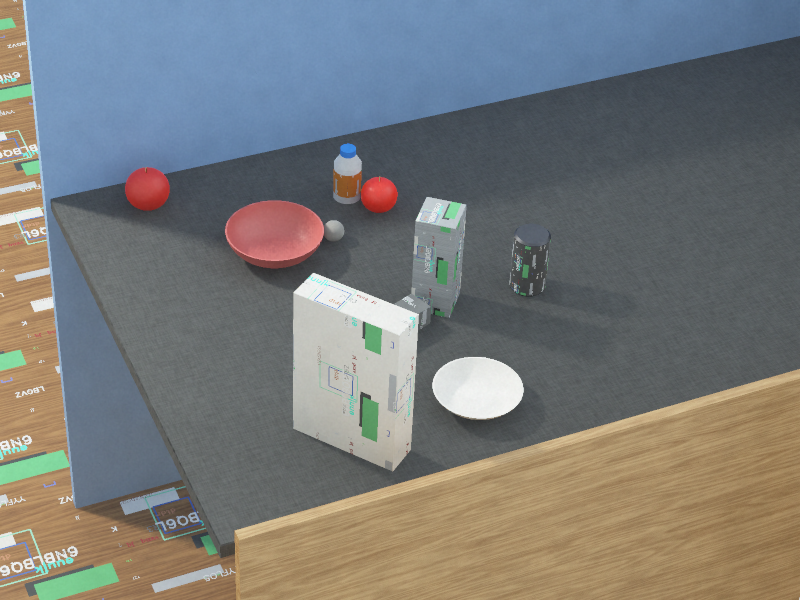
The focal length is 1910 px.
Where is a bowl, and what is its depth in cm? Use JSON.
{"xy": [274, 233], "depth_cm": 356.5}
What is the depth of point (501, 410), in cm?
321.1
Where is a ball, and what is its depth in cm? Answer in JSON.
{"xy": [333, 230], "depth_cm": 353.4}
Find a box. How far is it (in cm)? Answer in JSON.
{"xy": [353, 370], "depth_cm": 301.3}
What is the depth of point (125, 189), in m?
3.588
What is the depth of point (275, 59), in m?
3.646
